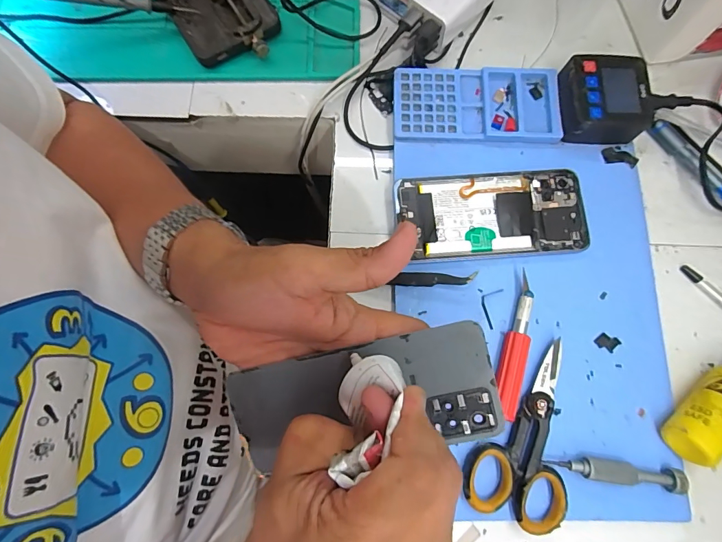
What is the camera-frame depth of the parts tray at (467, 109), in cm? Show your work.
Opposite edges: (392, 102), (559, 105)
Real span parallel to the image plane ≈ 15.5 cm
Apparent span = √((559 − 392)² + (105 − 102)²) = 167 px
Focal length ≈ 410 px
Distance from the camera = focal length × real span ÷ apparent span = 410 × 15.5 ÷ 167 = 38.1 cm
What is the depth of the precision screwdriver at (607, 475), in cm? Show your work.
Opposite edges: (542, 461), (689, 484)
Real span parallel to the image plane ≈ 11.2 cm
Apparent span = √((689 − 542)² + (484 − 461)²) = 149 px
Distance from the camera = focal length × real span ÷ apparent span = 410 × 11.2 ÷ 149 = 30.8 cm
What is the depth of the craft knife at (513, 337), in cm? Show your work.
Opposite edges: (528, 282), (502, 413)
Real span parallel to the image plane ≈ 10.7 cm
Apparent span = √((528 − 502)² + (413 − 282)²) = 134 px
Distance from the camera = focal length × real span ÷ apparent span = 410 × 10.7 ÷ 134 = 32.7 cm
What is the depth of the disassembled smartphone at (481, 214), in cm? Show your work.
Opposite edges: (397, 219), (584, 208)
Real span parallel to the image plane ≈ 16.3 cm
Apparent span = √((584 − 397)² + (219 − 208)²) = 187 px
Distance from the camera = focal length × real span ÷ apparent span = 410 × 16.3 ÷ 187 = 35.7 cm
